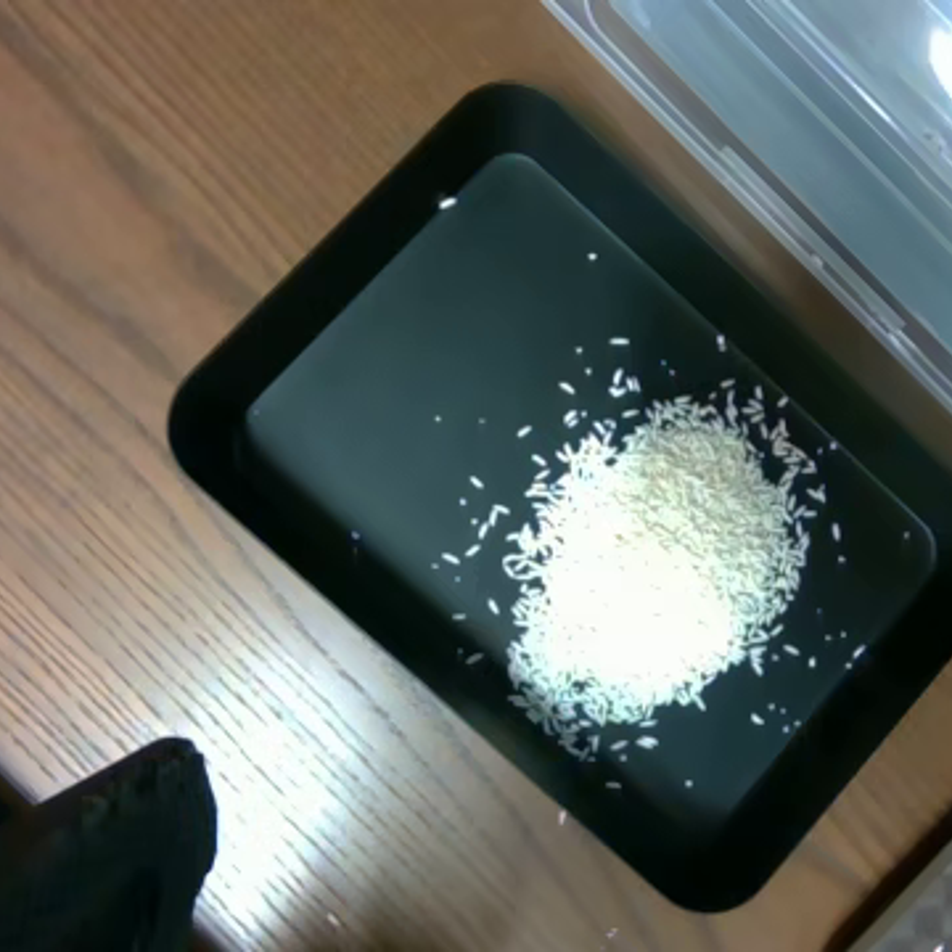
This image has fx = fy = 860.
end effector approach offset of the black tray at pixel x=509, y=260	28.1 centimeters.
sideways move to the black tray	Left 4.0 centimeters.
